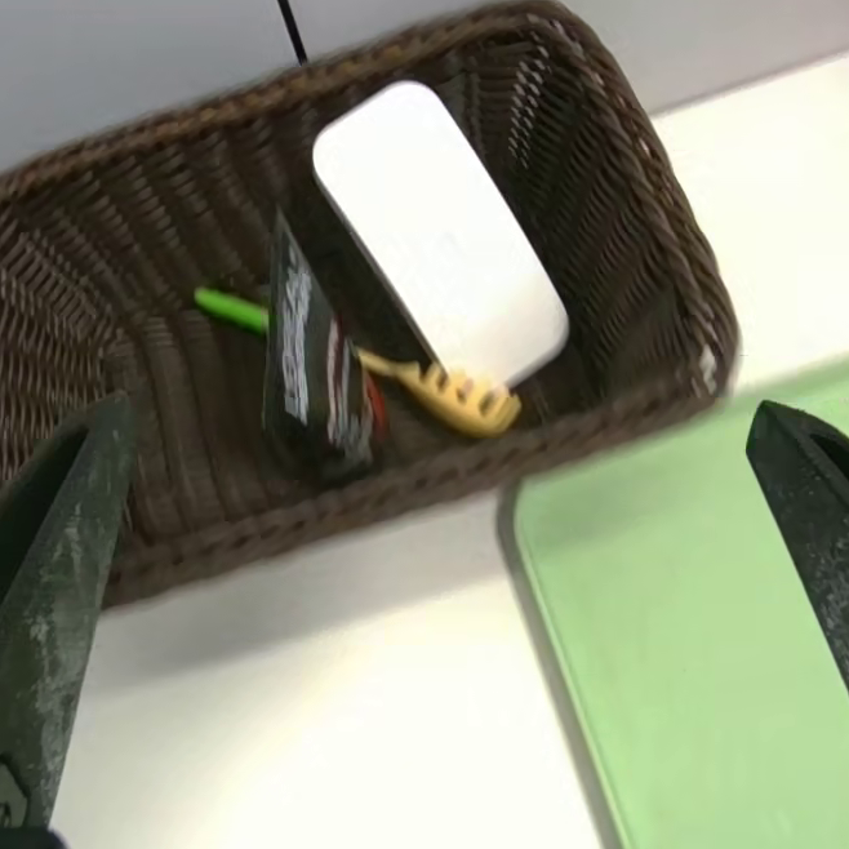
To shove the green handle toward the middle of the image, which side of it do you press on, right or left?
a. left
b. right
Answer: a
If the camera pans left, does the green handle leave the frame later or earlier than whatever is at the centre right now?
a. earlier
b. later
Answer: b
